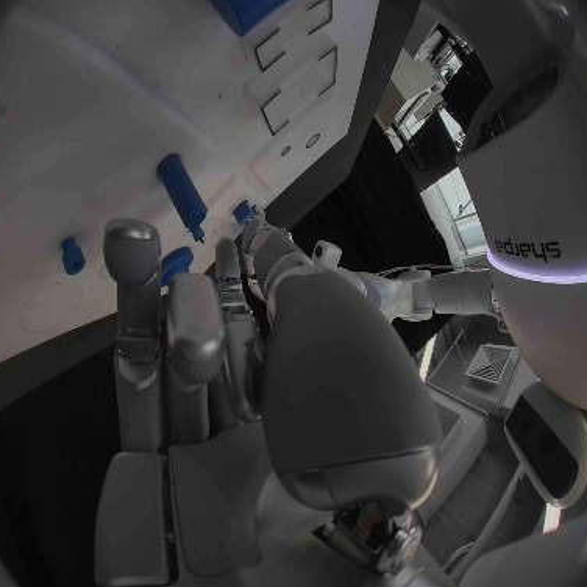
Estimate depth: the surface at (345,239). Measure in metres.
1.308m.
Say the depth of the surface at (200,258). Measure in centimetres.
31.8cm.
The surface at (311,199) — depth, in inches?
22.8in.
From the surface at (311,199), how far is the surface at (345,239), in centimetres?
78.3cm.
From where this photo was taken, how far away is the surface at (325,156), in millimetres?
367mm.
